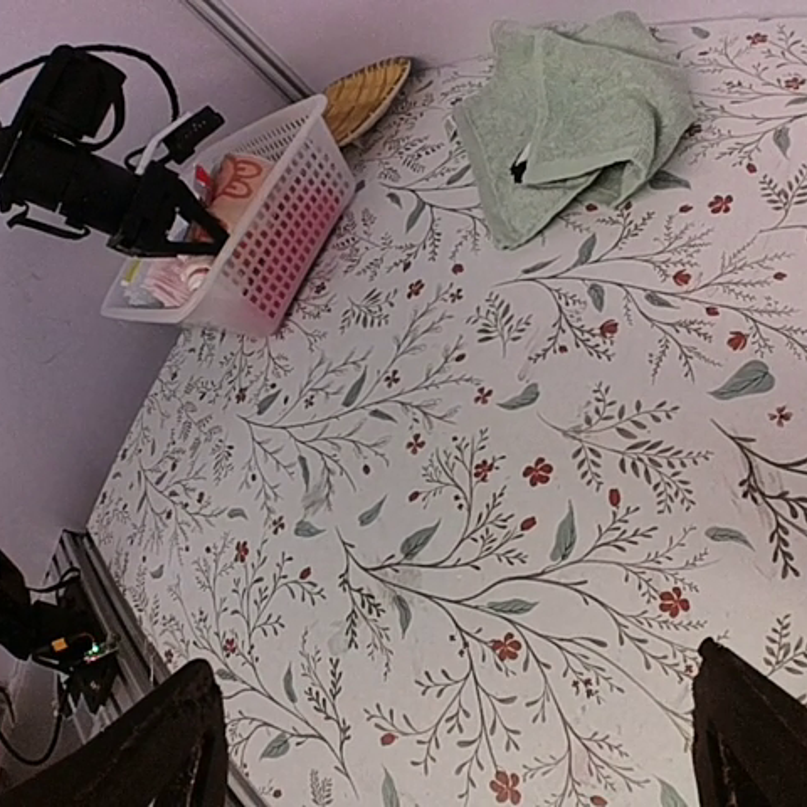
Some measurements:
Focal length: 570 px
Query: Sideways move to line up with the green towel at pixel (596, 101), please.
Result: right: 10.4 centimetres
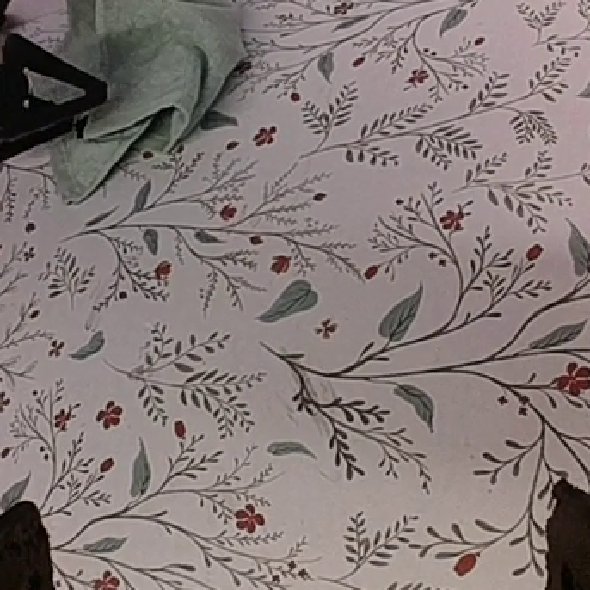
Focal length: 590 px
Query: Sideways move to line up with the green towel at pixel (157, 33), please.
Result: left: 10.0 centimetres
